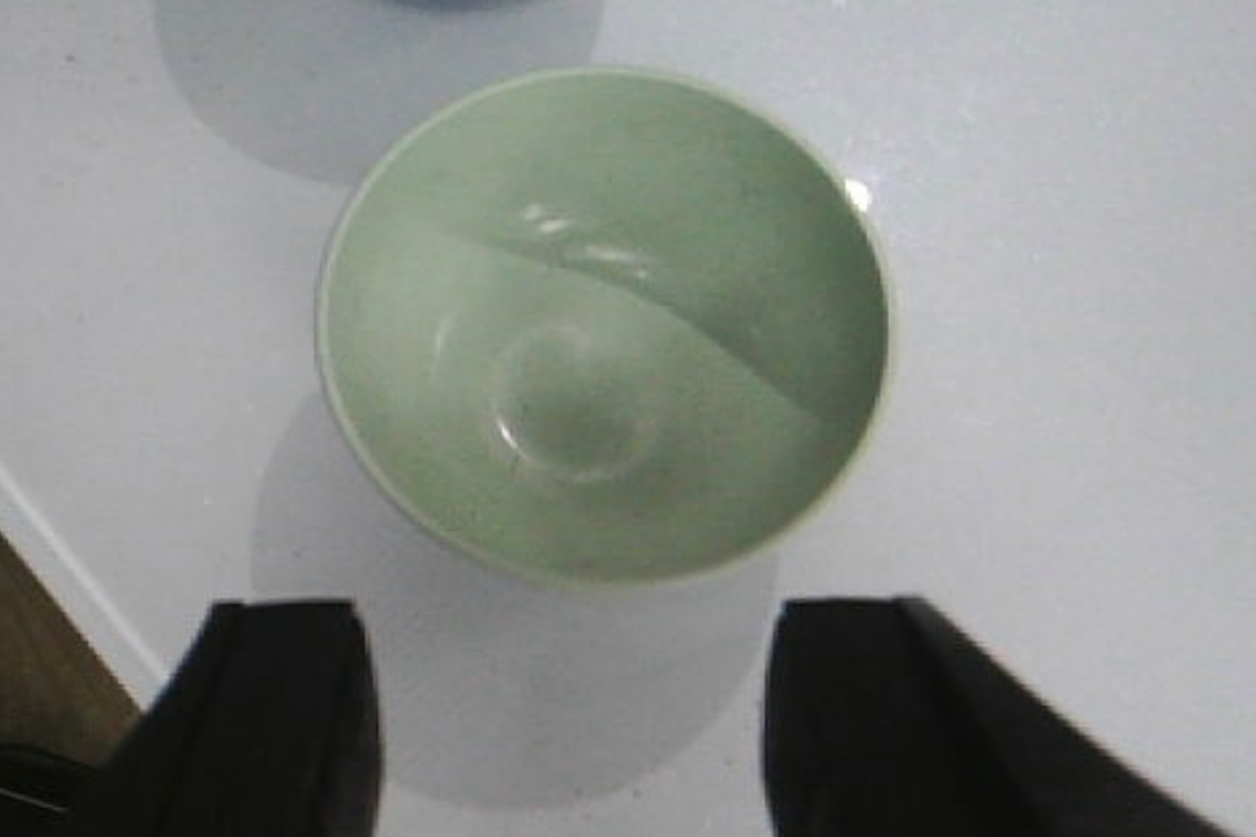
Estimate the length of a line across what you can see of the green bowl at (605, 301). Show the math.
Real size ~ 13.0 cm
Edge pixels: (320, 324), (886, 324)
Size in the image = 886 - 320 = 566 px
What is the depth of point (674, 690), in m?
0.330
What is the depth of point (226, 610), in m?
0.108
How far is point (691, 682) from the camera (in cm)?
33.1
